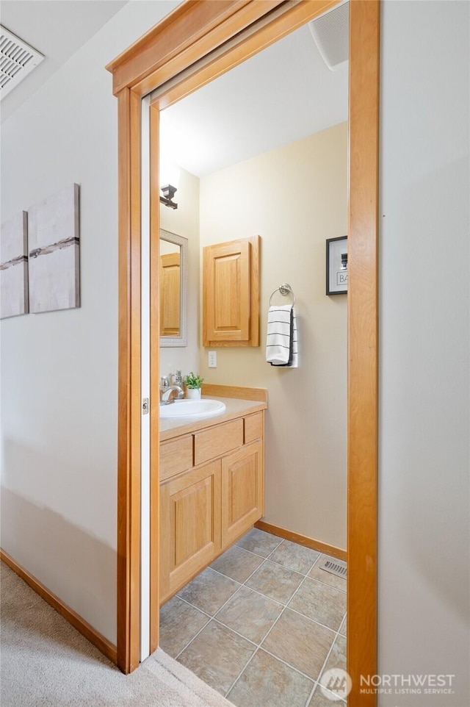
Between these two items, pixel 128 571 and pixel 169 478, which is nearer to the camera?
pixel 128 571

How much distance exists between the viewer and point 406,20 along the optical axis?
0.69m

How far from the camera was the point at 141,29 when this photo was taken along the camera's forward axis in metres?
1.18

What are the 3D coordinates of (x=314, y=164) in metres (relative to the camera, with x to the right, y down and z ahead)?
(0.49, -1.17, 2.10)

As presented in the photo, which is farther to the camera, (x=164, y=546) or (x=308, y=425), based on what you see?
(x=308, y=425)

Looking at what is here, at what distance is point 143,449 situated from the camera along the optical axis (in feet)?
4.28

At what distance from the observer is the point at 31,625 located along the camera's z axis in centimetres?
150

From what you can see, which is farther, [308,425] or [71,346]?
[308,425]

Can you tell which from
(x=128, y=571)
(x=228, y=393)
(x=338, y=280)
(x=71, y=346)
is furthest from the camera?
(x=228, y=393)

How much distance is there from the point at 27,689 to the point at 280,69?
2728mm

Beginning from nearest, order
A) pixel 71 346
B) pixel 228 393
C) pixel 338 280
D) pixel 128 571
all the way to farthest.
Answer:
pixel 128 571 → pixel 71 346 → pixel 338 280 → pixel 228 393

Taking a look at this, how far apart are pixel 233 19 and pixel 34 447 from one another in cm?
191

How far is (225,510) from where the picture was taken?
6.25 ft

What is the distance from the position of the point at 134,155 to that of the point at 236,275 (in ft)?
4.01

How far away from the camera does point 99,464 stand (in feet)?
4.53

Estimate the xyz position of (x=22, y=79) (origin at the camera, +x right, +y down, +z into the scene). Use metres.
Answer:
(-0.99, -1.27, 1.57)

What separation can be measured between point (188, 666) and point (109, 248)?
1674mm

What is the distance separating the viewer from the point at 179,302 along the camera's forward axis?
244 centimetres

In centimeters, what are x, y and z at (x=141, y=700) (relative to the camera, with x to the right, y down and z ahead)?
(-33, 120, 117)

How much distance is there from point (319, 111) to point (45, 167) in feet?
4.80

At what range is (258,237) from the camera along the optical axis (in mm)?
2316

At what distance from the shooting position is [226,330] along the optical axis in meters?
2.46

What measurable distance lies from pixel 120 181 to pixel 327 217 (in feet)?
4.24
